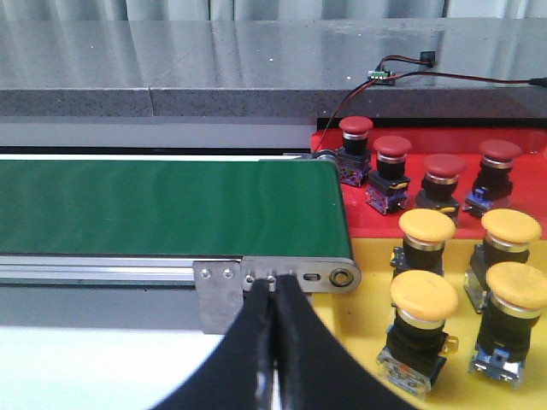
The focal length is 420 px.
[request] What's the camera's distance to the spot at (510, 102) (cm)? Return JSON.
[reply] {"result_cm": 53.0}
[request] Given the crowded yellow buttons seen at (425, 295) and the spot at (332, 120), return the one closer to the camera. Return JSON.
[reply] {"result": "crowded yellow buttons seen at (425, 295)"}
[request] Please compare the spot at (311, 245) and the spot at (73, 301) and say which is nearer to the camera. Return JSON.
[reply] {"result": "spot at (311, 245)"}
